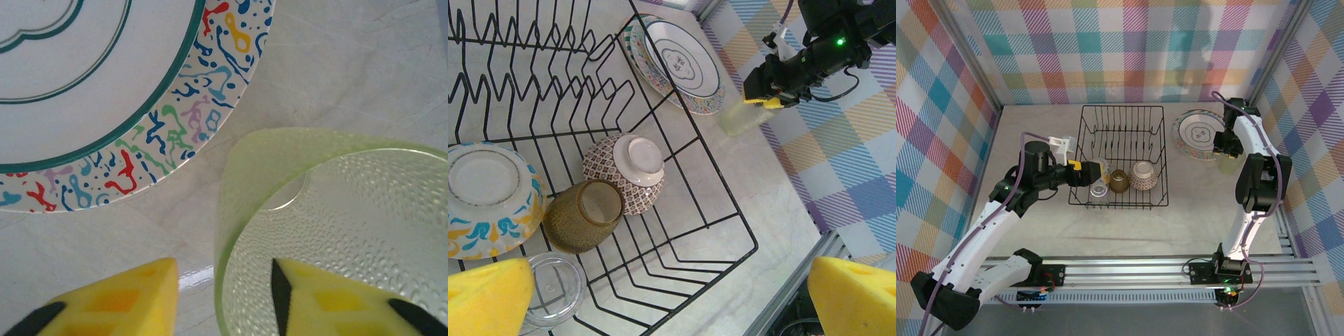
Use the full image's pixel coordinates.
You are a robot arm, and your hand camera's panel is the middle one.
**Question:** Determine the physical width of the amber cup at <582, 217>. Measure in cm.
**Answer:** 6.3 centimeters

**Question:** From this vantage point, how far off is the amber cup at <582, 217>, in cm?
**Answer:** 25.0 centimeters

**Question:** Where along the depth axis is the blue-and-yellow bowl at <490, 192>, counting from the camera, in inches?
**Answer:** 9.2 inches

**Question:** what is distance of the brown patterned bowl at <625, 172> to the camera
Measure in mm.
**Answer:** 328 millimeters

